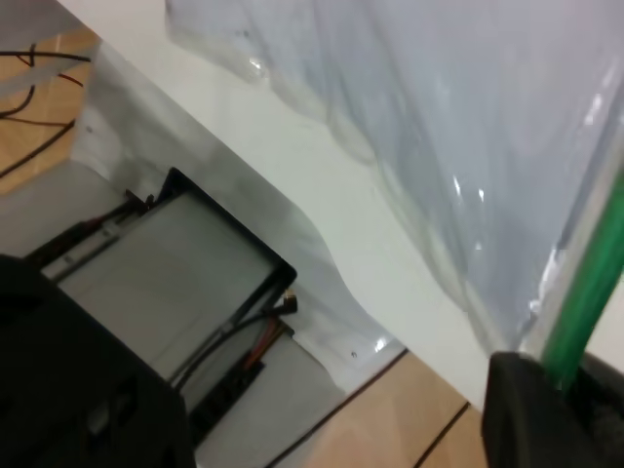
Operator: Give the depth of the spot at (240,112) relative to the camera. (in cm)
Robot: 27 centimeters
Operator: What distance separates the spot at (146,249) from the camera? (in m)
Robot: 0.51 meters
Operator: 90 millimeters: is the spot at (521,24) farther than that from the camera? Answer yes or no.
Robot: yes
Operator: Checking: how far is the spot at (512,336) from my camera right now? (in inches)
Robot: 10 inches
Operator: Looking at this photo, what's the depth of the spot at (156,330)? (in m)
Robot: 0.48 meters
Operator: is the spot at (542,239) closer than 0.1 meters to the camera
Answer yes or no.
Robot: no
